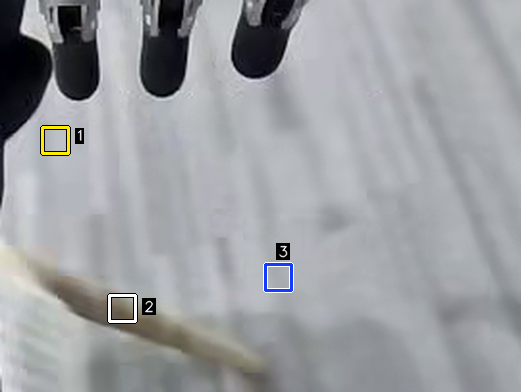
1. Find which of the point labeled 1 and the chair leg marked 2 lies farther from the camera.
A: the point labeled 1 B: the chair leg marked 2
A
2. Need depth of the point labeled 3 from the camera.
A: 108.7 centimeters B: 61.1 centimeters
B
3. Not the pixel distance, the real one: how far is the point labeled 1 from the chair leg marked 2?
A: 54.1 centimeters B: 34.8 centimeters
A
